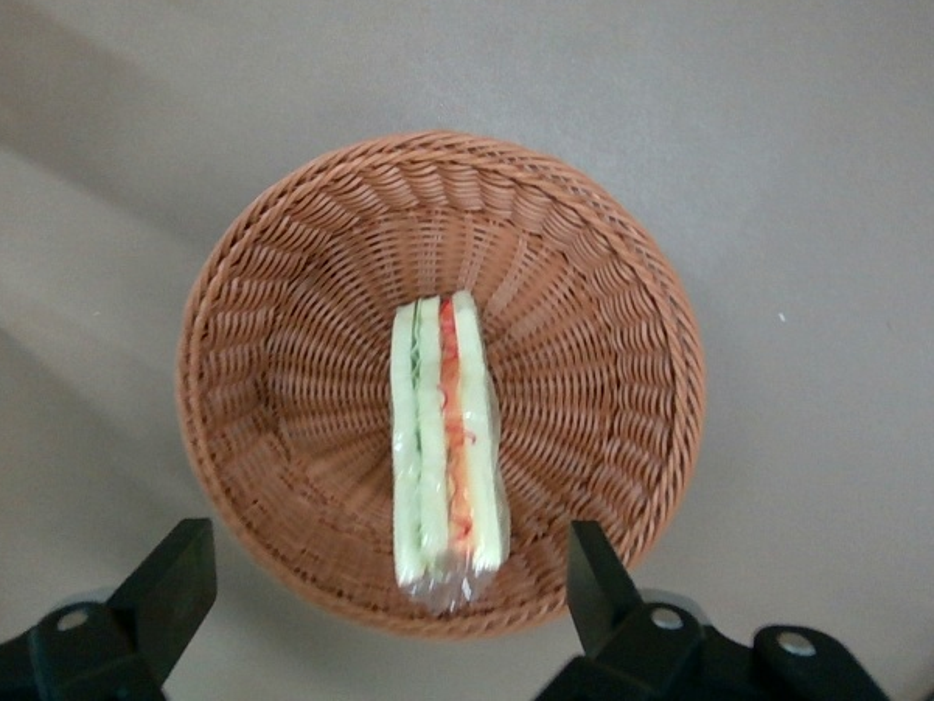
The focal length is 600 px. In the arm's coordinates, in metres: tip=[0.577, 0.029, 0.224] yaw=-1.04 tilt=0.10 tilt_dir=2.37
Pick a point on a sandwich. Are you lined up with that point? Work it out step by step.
Sandwich: pixel (446, 446)
Where the gripper would land: (442, 382)
Gap right in the image ~ 0.004 m
Gap up in the image ~ -0.028 m
Image right, in the arm's axes = (cos(yaw), sin(yaw)) = (cos(-1.04), sin(-1.04)) = (0.506, -0.862)
Image up, in the arm's axes = (-sin(yaw), cos(yaw)) = (0.862, 0.506)
Move = gap right * image right + gap up * image up = 0.004 * (0.506, -0.862) + (-0.028) * (0.862, 0.506) = (-0.022, -0.018) m
Goal = tip + move = (0.577, 0.029) + (-0.022, -0.018) = (0.555, 0.011) m
Length of the move = sqrt((-0.022)**2 + (-0.018)**2) = 0.028 m
Lined up (within 0.02 m)? 0.028 >= 0.02, so no
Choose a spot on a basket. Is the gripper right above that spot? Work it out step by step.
Basket: pixel (274, 389)
Where the gripper would land: (442, 382)
Gap right in the image ~ -0.114 m
Gap up in the image ~ -0.024 m
Image right, in the arm's axes = (cos(yaw), sin(yaw)) = (cos(-1.04), sin(-1.04)) = (0.506, -0.862)
Image up, in the arm's axes = (-sin(yaw), cos(yaw)) = (0.862, 0.506)
Move = gap right * image right + gap up * image up = -0.114 * (0.506, -0.862) + (-0.024) * (0.862, 0.506) = (-0.078, 0.086) m
Goal = tip + move = (0.577, 0.029) + (-0.078, 0.086) = (0.499, 0.115) m
Length of the move = sqrt((-0.078)**2 + 0.086**2) = 0.116 m
Lined up (within 0.02 m)? 0.116 >= 0.02, so no
